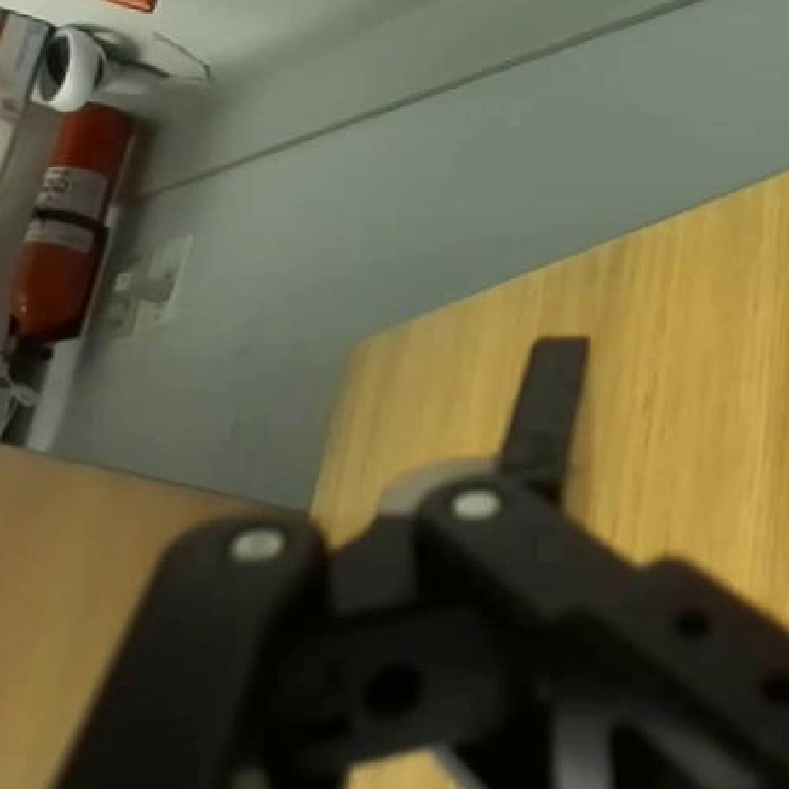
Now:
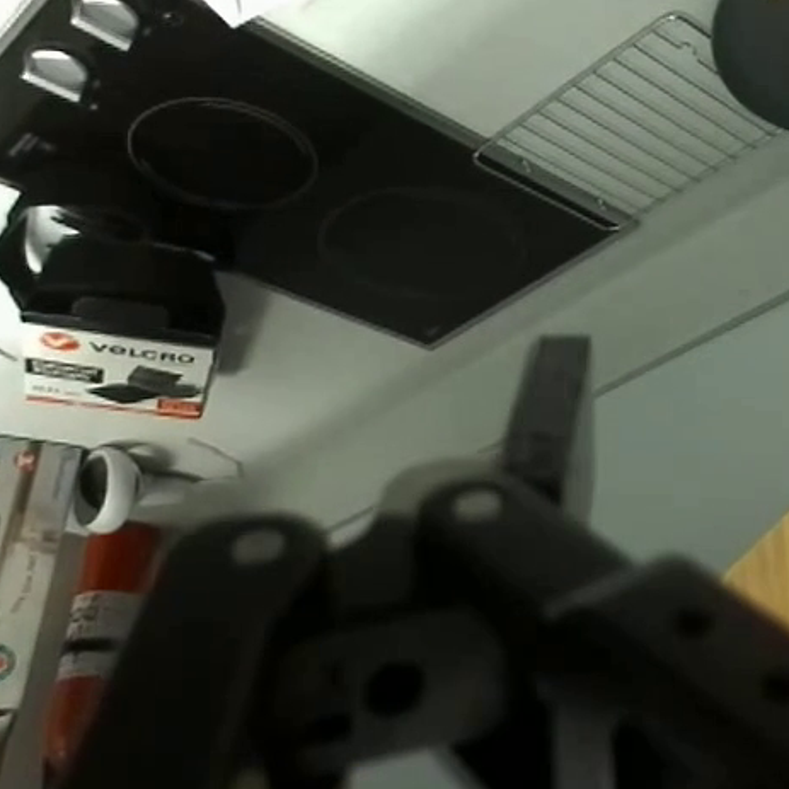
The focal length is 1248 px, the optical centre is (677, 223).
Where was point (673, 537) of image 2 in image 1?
[586, 208]
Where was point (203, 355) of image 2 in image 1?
out of view
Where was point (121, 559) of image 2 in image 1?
[92, 141]
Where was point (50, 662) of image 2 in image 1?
[13, 223]
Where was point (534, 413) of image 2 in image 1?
on the gripper
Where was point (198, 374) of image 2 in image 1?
out of view
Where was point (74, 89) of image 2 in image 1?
out of view
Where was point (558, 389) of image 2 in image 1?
on the gripper
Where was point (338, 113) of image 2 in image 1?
out of view
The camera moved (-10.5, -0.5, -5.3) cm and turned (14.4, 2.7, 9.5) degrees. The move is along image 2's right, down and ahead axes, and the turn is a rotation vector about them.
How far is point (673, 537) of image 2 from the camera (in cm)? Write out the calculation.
Same point in image 1: (586, 208)
Lens distortion: small
With the camera's turn undone = (586, 208) rotated by (-14.4, -2.7, -9.5) degrees = (548, 548)
Shift in x = 548 - 673 = -125 px
Pixels from centre = 548 - 677 = -129 px
Depth = (focal length * move right - pixels from centre * move ahead) / shift = (1248 * (-10.5) - (-129) * (-5.3)) / (-125) = (-13104 - 683.7) / (-125) = -13787.7 / (-125) = 110.3 cm
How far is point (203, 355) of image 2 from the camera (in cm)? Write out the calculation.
Same point in image 1: out of view, so can't triangulate
Estimated depth: about 119.9 cm
